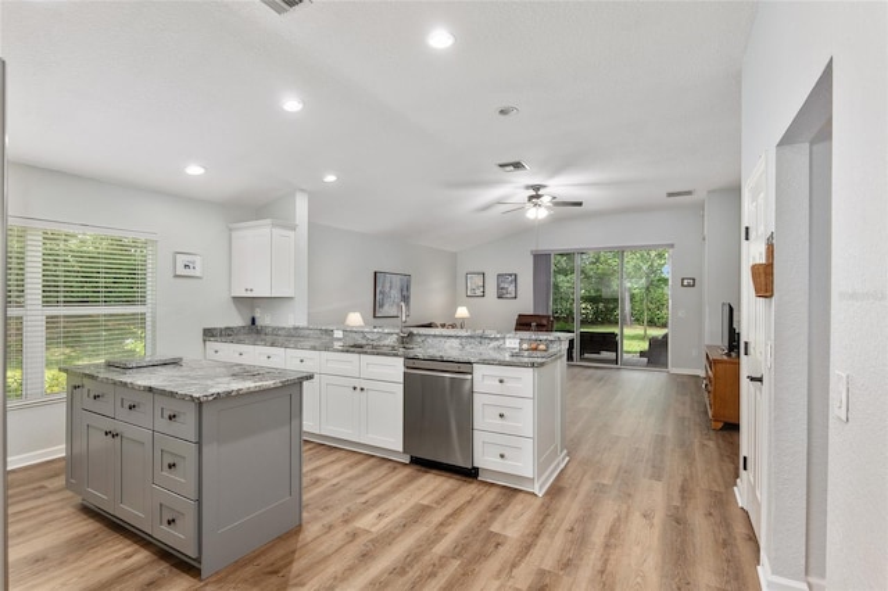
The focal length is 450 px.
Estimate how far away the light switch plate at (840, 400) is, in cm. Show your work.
Edge pixels: (839, 371), (839, 420)
True size: about 12.7 cm
Size in the image = 420 - 371 = 49 px
Distance from the camera = focal length * true size / size in the image = 450 * 12.7 / 49 = 116.6 cm
